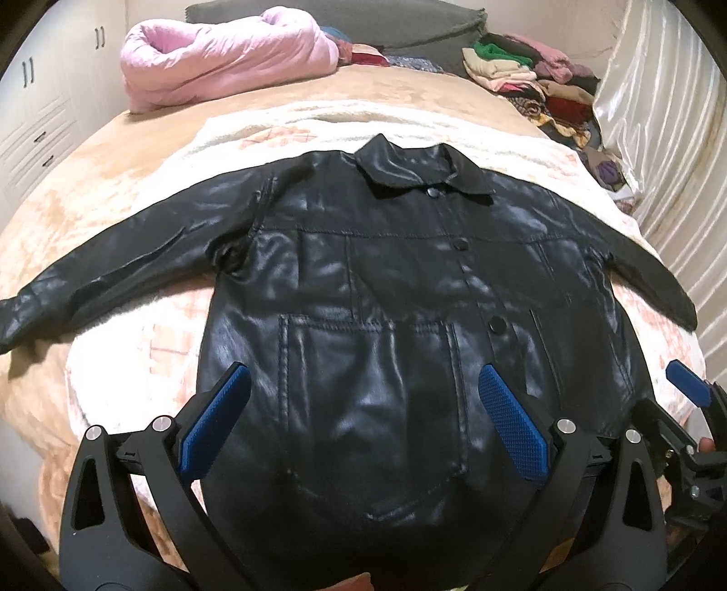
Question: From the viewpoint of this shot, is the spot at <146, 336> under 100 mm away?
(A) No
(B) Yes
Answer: A

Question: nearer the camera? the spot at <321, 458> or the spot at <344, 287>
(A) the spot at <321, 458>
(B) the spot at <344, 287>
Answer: A

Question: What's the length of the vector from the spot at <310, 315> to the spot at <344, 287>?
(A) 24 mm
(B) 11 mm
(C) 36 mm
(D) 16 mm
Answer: C

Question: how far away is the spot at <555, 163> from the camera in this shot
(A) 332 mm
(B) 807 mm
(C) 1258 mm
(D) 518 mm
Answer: D

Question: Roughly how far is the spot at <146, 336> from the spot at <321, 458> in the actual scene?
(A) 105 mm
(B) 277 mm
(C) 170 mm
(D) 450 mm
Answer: C

